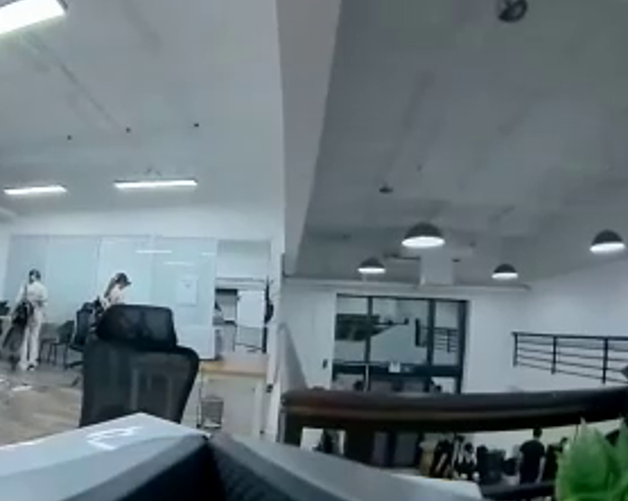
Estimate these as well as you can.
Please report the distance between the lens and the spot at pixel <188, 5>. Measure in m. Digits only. 2.321
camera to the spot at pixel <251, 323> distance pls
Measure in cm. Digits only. 514.7
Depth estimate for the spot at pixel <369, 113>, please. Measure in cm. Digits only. 376.6
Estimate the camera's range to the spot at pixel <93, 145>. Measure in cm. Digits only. 422.9
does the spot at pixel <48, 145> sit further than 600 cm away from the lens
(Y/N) N
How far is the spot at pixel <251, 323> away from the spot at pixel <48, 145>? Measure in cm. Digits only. 428.3
